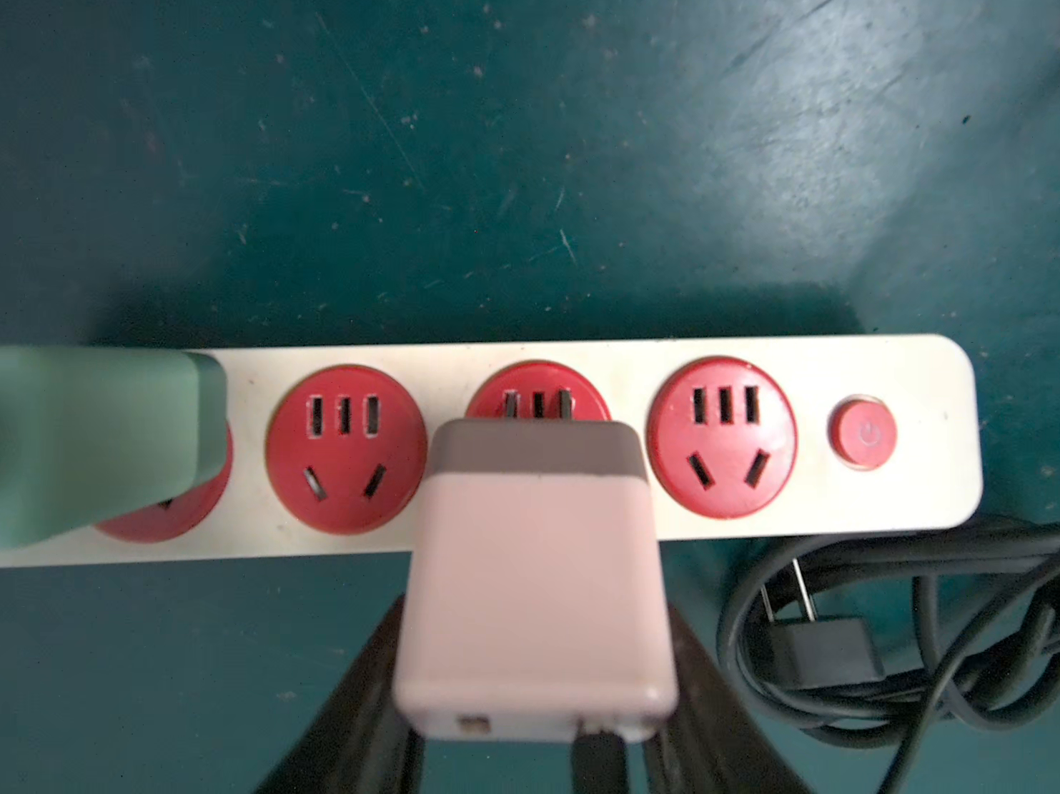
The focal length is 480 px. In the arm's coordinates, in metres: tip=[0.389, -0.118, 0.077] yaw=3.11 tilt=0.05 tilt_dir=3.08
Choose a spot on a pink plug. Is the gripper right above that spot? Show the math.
Pink plug: at (530, 567)
Where the gripper would land: (526, 422)
Error right in the picture ≈ -0.002 m
Error up in the picture ≈ 0.026 m (measured in the arm's xy plane; from this camera angle, the point appears below the landing spot)
Picture right, in the arm's axes = (cos(yaw), sin(yaw)) = (cos(3.11), sin(3.11)) = (-1.000, 0.032)
Picture up, in the arm's axes = (-sin(yaw), cos(yaw)) = (-0.032, -1.000)
Move = error right × picture right + error up × picture up = -0.002 × (-1.000, 0.032) + 0.026 × (-0.032, -1.000) = (0.001, -0.026) m
Target = tip + move = (0.389, -0.118) + (0.001, -0.026) = (0.390, -0.144) m
Distance to move = √(0.001² + (-0.026)²) = 0.026 m
Lined up (within 0.02 m)? 0.026 ≥ 0.02, so no
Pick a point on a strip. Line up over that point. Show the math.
Strip: at (823, 381)
Where the gripper would land: (526, 422)
Error right in the picture ≈ 0.080 m
Error up in the picture ≈ 0.022 m
Picture right, in the arm's axes = (cos(yaw), sin(yaw)) = (cos(3.11), sin(3.11)) = (-1.000, 0.032)
Picture up, in the arm's axes = (-sin(yaw), cos(yaw)) = (-0.032, -1.000)
Move = error right × picture right + error up × picture up = 0.080 × (-1.000, 0.032) + 0.022 × (-0.032, -1.000) = (-0.081, -0.019) m
Target = tip + move = (0.389, -0.118) + (-0.081, -0.019) = (0.308, -0.137) m
Distance to move = √((-0.081)² + (-0.019)²) = 0.083 m
Lined up to begin with (within 0.02 m)? 0.083 ≥ 0.02, so no
